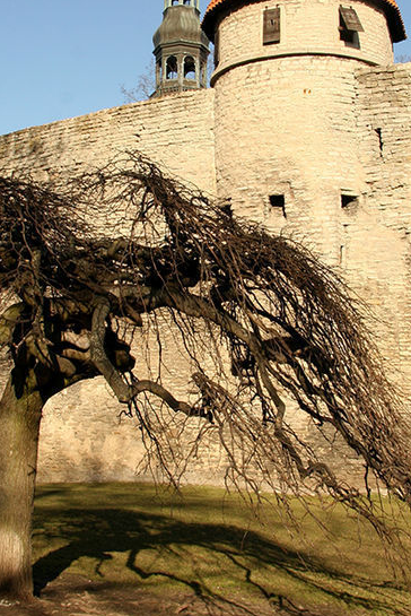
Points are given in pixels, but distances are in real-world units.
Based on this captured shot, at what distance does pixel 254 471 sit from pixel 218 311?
7.22 m

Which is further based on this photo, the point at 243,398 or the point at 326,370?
the point at 243,398

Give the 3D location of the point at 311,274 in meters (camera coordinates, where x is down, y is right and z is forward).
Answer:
(-0.25, 0.78, 6.23)

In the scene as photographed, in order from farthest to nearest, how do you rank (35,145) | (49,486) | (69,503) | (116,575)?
(35,145), (49,486), (69,503), (116,575)

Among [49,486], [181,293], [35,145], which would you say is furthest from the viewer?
[35,145]

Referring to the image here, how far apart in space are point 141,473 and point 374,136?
21.8ft

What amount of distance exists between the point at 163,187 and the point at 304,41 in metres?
8.03

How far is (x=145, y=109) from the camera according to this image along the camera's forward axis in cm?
1485

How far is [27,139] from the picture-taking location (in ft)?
54.4

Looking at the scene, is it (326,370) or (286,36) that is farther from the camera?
(286,36)

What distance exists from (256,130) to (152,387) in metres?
8.13

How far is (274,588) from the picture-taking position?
7625 millimetres

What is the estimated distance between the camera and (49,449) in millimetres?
15437

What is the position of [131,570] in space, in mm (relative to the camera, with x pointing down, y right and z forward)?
(2345, -666, 7734)

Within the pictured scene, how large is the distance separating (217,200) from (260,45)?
8.66 ft

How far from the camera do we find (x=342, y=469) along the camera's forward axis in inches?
488

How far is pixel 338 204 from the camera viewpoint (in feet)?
42.3

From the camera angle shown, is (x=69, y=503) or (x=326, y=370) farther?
(x=69, y=503)

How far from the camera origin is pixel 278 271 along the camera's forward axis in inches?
247

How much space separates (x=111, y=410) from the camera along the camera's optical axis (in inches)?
583

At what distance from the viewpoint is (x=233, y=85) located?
13582 mm

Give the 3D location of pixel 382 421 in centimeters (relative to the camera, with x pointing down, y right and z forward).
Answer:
(81, 128, 618)

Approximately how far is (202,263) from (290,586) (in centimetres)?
352
